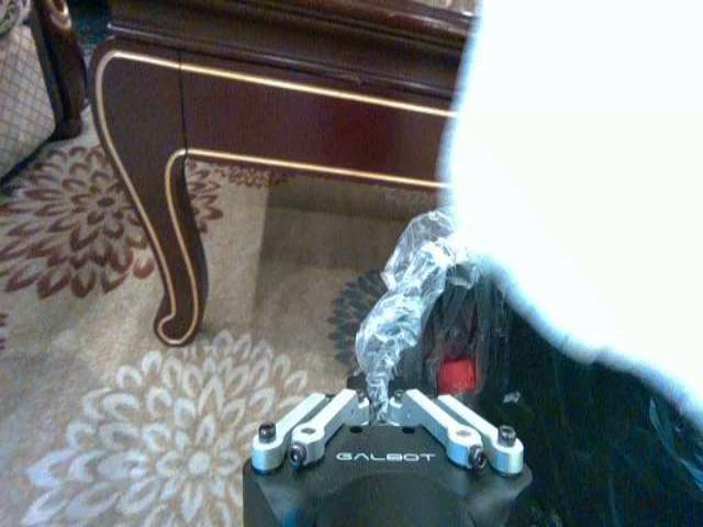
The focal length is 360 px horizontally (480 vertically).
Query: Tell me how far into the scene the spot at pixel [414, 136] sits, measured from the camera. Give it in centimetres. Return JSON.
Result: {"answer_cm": 56.9}
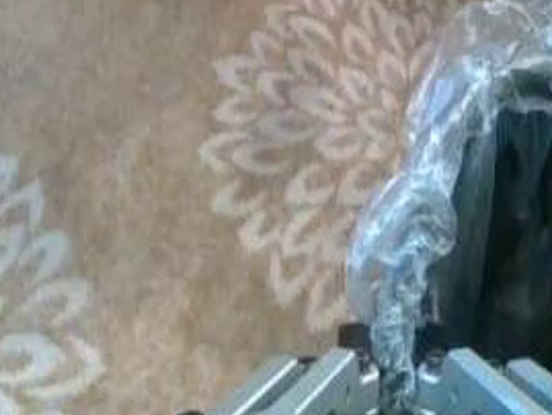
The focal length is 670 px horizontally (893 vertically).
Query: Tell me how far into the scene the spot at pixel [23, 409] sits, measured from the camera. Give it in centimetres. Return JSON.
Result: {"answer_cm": 57.4}
